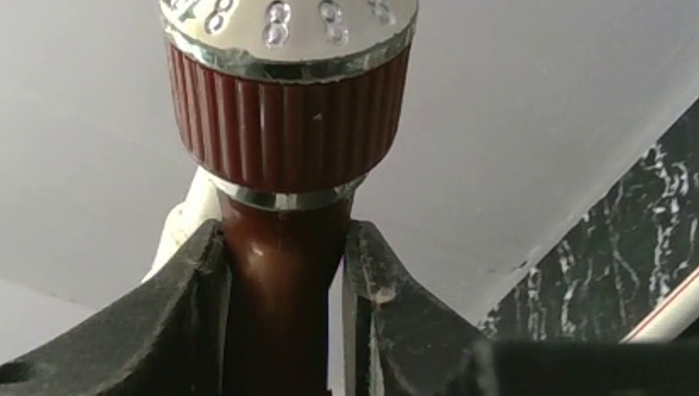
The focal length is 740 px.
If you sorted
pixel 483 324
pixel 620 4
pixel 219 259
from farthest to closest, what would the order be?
1. pixel 483 324
2. pixel 620 4
3. pixel 219 259

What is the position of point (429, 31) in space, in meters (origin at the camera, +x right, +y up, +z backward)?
(0.073, 0.156, -0.678)

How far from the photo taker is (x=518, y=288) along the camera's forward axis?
873mm

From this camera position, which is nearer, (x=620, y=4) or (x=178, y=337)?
(x=178, y=337)

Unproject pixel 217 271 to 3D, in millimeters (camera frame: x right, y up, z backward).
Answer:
(-22, -12, -120)

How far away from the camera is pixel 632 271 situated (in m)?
0.672

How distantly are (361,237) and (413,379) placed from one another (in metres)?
0.062

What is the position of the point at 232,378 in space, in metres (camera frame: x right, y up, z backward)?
(-0.021, -0.032, -0.134)

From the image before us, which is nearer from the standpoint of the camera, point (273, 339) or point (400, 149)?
point (273, 339)

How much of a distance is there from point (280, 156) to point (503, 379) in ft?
0.231

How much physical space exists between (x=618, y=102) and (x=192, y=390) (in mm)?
675

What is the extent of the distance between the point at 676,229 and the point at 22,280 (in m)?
0.860

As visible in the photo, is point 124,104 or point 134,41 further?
point 124,104

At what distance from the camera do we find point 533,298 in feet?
2.719

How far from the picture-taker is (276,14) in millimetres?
97

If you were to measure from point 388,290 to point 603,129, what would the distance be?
2.205 feet

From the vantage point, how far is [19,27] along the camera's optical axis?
2.383 ft

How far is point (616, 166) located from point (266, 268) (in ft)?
2.242

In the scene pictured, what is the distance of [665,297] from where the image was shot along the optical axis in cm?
61.6

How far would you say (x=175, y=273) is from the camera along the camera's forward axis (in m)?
0.112

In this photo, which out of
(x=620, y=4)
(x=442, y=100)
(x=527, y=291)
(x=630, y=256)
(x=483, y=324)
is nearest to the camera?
(x=620, y=4)

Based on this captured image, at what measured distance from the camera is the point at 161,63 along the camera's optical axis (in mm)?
736

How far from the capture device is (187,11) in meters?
0.098
